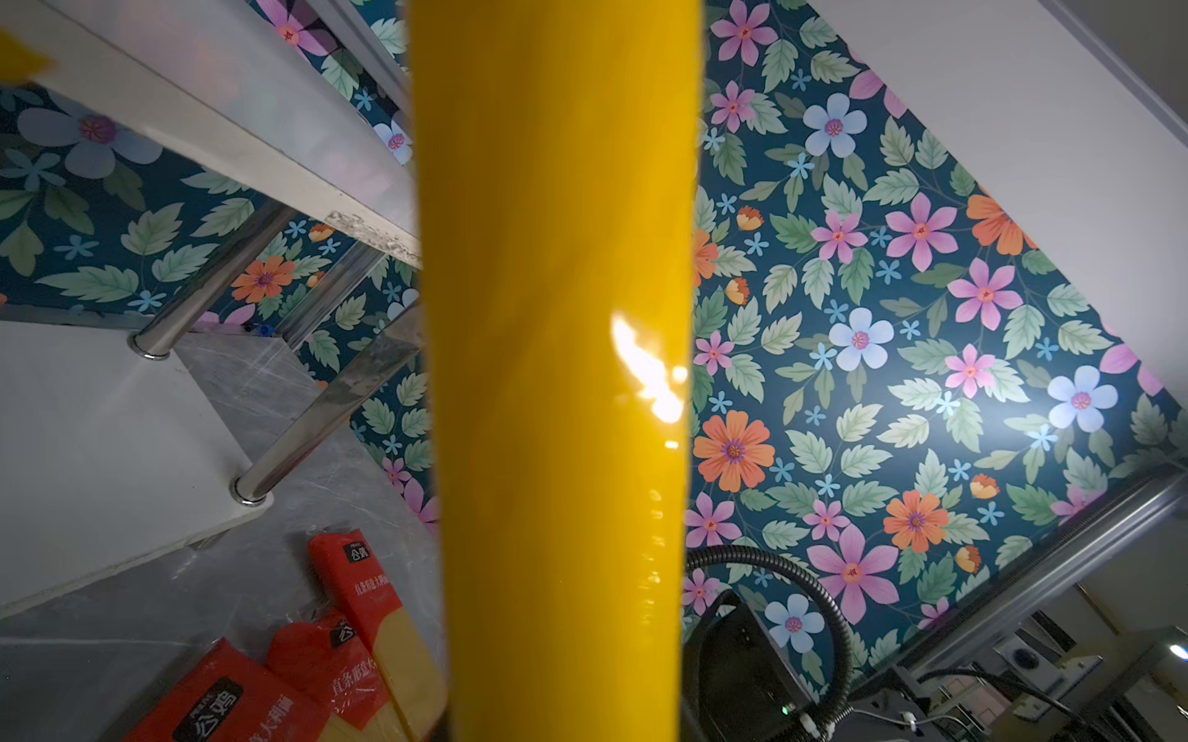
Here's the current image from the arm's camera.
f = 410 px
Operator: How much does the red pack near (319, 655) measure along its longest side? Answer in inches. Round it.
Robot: 5 inches
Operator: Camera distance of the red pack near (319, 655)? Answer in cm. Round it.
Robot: 7 centimetres
